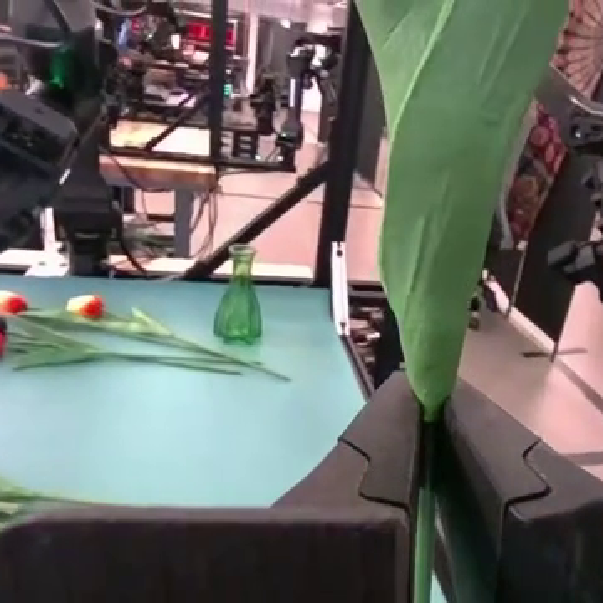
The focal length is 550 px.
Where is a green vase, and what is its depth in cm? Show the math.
Position in the image: (237, 320)
Edge pixels: (238, 245), (238, 342)
Size in the image = 342 − 245 = 97 px
True size ≈ 13.1 cm
Distance = focal length × true size / size in the image = 550 × 13.1 / 97 = 74.3 cm
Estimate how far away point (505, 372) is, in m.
2.608
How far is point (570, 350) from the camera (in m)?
2.951
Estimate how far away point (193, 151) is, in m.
1.897
